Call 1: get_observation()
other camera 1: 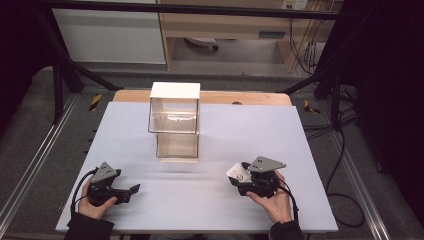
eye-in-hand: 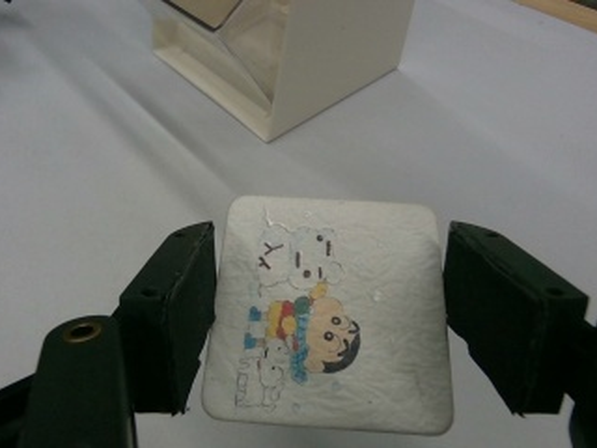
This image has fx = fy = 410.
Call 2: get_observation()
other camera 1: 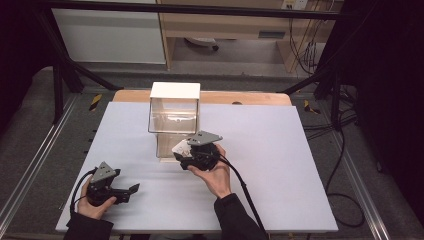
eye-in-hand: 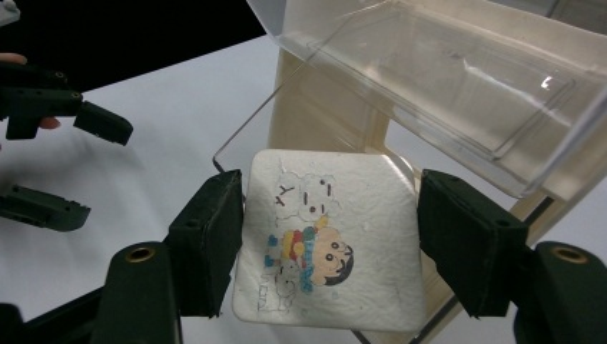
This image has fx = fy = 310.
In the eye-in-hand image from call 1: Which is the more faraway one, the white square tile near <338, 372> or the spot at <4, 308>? The spot at <4, 308>
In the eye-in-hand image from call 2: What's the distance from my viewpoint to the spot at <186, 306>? 68 millimetres
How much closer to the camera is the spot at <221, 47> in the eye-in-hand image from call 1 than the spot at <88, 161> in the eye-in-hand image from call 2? 87 millimetres
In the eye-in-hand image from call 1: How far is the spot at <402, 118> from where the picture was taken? 265 millimetres
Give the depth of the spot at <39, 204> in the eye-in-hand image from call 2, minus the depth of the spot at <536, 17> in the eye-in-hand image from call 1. -175 millimetres
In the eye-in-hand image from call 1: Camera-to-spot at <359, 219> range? 98 millimetres
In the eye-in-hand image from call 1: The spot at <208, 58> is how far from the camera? 289 millimetres
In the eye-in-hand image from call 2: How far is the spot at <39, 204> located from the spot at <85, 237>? 54 millimetres
